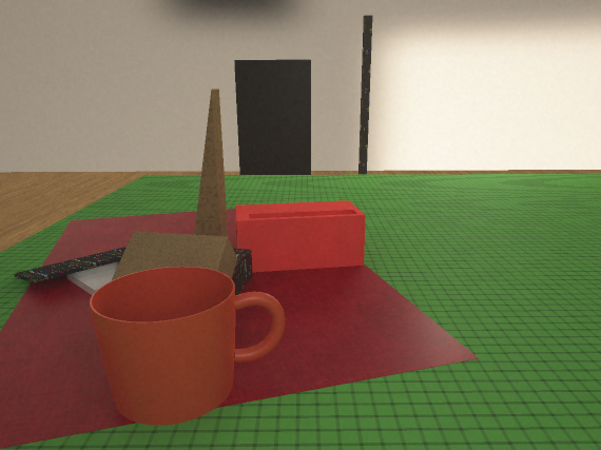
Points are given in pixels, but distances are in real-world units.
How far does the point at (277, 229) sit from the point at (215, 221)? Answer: roughly 9.4 cm
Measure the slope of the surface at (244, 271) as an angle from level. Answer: roughly 90°
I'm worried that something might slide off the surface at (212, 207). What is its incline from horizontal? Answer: roughly 90°
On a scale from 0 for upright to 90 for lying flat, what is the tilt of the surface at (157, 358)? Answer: roughly 3°
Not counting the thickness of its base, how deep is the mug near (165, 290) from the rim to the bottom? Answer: roughly 7.2 cm
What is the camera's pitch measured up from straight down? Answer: roughly 74°
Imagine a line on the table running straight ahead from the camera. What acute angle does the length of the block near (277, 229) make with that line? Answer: roughly 81°
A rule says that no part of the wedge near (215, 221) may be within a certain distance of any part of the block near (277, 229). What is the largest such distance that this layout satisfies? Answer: roughly 1.7 cm
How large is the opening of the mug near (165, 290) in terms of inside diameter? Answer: roughly 8.8 cm
